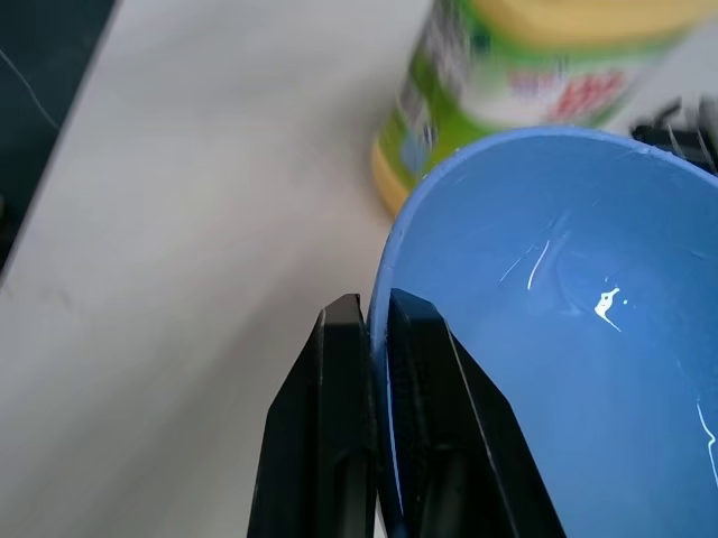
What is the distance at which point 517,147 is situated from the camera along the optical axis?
10.8 cm

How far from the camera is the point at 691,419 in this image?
0.469ft

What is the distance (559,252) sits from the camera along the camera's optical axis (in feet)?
0.480

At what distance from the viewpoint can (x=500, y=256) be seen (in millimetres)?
143

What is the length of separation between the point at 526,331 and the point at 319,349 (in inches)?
3.92

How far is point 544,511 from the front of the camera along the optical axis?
0.182 feet

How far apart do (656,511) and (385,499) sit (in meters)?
0.115

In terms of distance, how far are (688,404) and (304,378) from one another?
143 millimetres

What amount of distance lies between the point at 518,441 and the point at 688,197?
0.343 ft

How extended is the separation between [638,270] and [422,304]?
10.4 centimetres

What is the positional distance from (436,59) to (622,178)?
3.54 inches

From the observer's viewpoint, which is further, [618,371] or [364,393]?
[618,371]

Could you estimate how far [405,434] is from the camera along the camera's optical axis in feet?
0.220

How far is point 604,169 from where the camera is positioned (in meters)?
0.124

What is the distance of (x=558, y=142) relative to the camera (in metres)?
0.113

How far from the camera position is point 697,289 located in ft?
0.455

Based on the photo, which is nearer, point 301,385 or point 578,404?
point 301,385

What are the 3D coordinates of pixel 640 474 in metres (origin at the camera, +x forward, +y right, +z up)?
(0.137, 0.090, -0.065)

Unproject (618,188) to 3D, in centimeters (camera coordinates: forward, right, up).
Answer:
(12.9, 7.8, 2.4)

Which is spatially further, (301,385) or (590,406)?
(590,406)

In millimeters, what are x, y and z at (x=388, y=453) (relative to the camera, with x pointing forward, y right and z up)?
(71, 6, -30)
